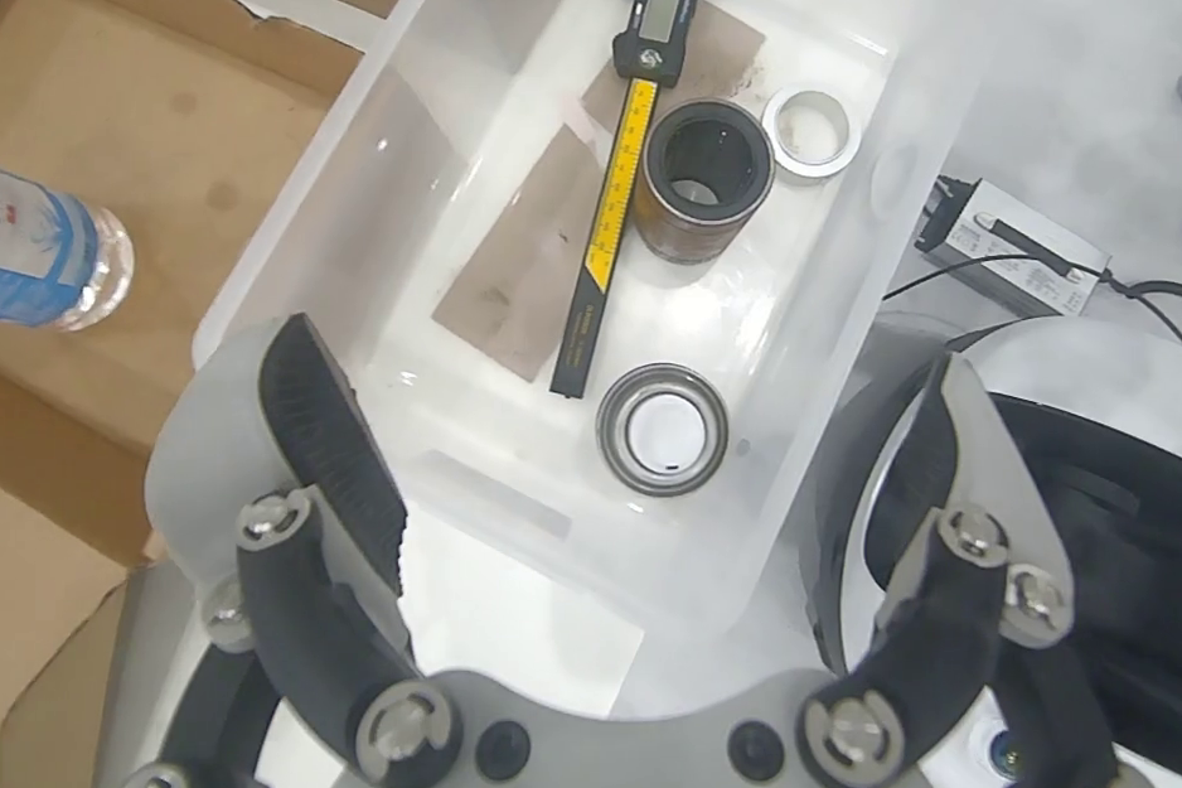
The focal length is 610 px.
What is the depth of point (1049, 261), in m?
0.954
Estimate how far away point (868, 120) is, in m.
0.306
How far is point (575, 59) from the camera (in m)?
0.311
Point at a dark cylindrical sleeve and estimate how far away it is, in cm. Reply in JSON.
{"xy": [705, 174], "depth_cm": 28.5}
